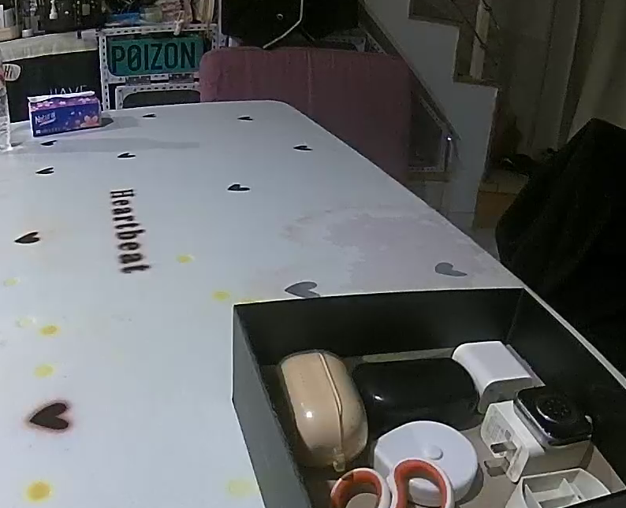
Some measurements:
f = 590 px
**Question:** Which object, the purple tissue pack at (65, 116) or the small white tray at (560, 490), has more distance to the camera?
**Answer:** The more distant is the purple tissue pack.

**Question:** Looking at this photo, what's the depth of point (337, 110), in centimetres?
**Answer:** Approximately 197.1cm.

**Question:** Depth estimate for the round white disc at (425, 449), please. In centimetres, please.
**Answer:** The camera is 29.9cm from the round white disc at (425, 449).

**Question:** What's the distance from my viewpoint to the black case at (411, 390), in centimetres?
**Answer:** Approximately 33.3cm.

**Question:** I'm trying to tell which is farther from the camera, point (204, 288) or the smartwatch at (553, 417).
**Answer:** The farther one is point (204, 288).

